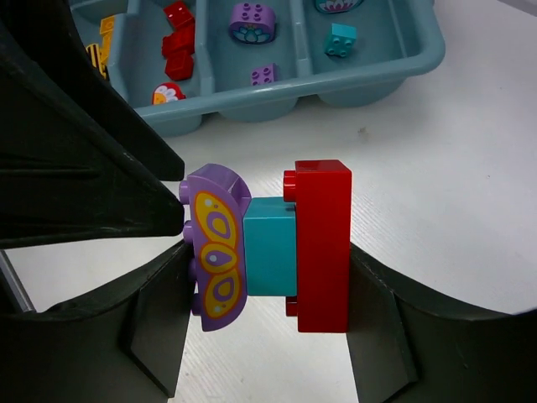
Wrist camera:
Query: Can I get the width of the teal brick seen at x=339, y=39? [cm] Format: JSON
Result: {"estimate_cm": 3.4}
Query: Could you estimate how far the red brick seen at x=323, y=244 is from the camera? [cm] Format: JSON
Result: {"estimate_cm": 12.0}
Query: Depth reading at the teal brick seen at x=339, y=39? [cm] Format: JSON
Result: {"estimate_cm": 40.7}
